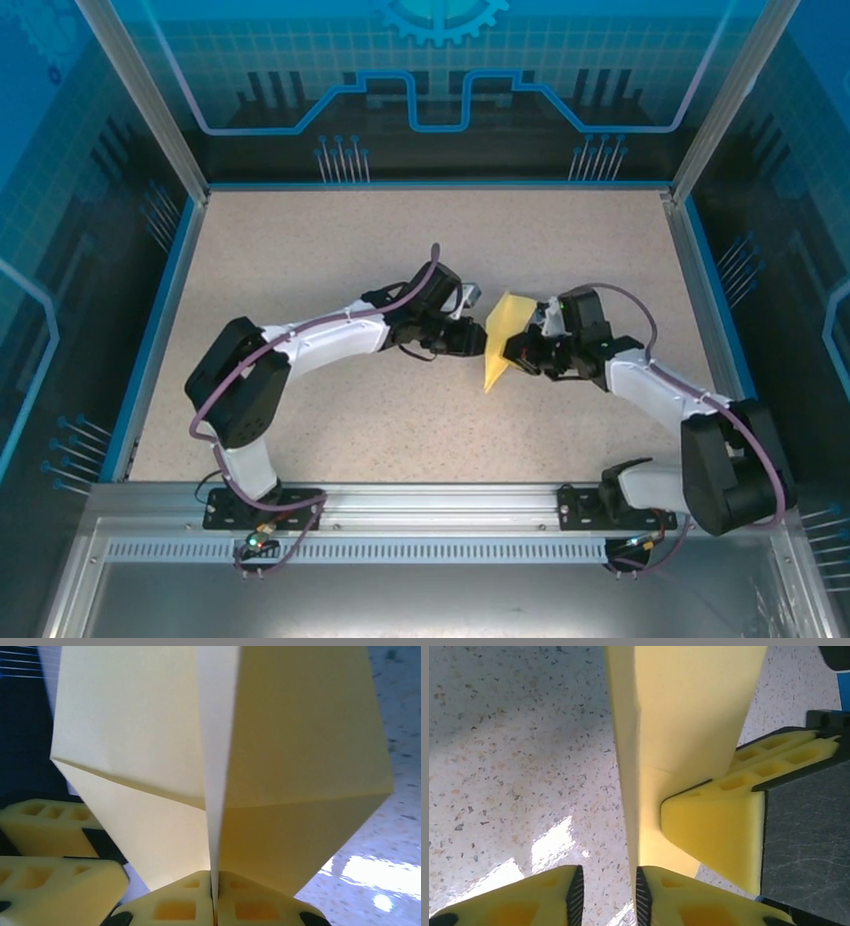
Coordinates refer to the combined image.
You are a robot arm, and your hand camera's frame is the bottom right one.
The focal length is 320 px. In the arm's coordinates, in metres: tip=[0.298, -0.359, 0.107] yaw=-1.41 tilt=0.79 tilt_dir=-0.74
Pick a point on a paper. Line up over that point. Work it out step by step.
Paper: at (688, 681)
Going straight down, the gripper lands at: (499, 825)
Offset right in the image: about 0.027 m
Offset up in the image: about 0.060 m
Image right, in the arm's axes = (cos(yaw), sin(yaw)) = (cos(-1.41), sin(-1.41)) = (0.160, -0.987)
Image up, in the arm's axes = (-sin(yaw), cos(yaw)) = (0.987, 0.160)
Move = offset right * image right + offset up * image up = 0.027 * (0.160, -0.987) + 0.060 * (0.987, 0.160) = (0.064, -0.017) m
Goal = tip + move = (0.298, -0.359) + (0.064, -0.017) = (0.362, -0.376) m
Length of the move = sqrt(0.064^2 + (-0.017)^2) = 0.066 m
Lined up already (within 0.02 m)? 0.066 >= 0.02, so no
